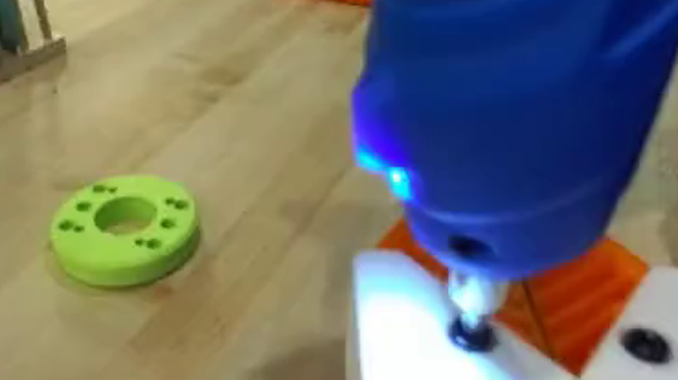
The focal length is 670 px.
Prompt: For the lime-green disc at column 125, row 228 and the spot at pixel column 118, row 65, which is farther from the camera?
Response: The spot at pixel column 118, row 65 is further away.

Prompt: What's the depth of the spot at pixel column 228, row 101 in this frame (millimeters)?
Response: Around 567 millimeters.

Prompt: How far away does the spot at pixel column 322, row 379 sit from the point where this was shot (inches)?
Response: It's 13.8 inches away.

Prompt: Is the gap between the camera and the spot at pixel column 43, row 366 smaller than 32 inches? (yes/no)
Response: Yes

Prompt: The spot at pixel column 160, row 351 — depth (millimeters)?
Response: Close to 358 millimeters.

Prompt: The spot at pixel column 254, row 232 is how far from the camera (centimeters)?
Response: Maybe 43.6 centimeters.

